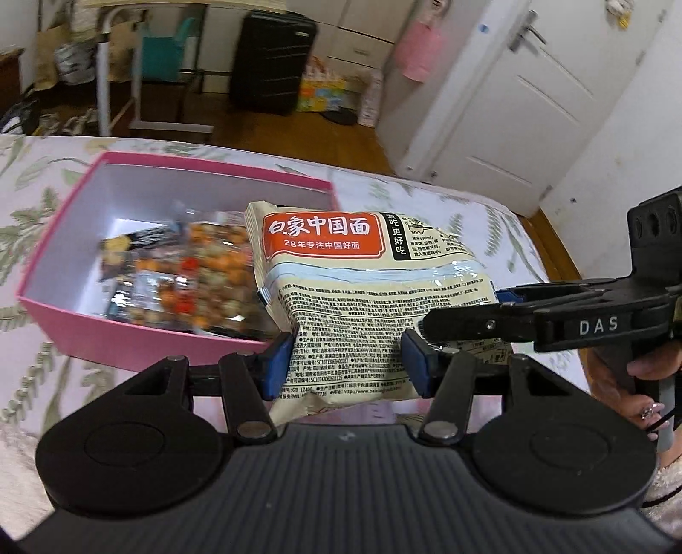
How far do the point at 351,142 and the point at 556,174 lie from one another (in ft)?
3.89

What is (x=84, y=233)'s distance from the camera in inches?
10.30

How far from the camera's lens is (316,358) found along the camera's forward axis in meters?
0.14

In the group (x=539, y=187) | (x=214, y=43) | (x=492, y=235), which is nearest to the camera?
(x=492, y=235)

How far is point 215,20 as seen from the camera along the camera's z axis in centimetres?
110.6

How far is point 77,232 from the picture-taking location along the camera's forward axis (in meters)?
0.25

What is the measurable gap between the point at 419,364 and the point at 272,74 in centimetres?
155.2

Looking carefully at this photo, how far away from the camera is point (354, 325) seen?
0.15 metres

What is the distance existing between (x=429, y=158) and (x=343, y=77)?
2.321 feet

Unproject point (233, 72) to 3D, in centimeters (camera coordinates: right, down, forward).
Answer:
(-52.3, -89.1, 123.2)

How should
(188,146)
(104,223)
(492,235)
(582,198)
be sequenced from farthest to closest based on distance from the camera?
1. (582,198)
2. (492,235)
3. (188,146)
4. (104,223)

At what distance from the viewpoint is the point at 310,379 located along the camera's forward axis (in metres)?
0.13

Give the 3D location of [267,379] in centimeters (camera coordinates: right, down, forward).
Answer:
(-2.7, 4.0, 10.2)

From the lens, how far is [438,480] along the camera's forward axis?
0.04 m

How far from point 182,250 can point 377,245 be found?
219mm

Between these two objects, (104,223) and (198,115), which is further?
(198,115)

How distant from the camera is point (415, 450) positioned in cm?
5.3

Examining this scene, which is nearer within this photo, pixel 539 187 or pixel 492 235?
pixel 492 235

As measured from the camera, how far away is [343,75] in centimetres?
157.0

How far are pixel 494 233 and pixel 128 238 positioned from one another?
63.3cm

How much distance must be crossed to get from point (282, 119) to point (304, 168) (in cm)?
111.8

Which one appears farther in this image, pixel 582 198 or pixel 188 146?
pixel 582 198

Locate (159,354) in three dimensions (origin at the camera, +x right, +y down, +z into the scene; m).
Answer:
(-0.146, 0.072, 0.213)
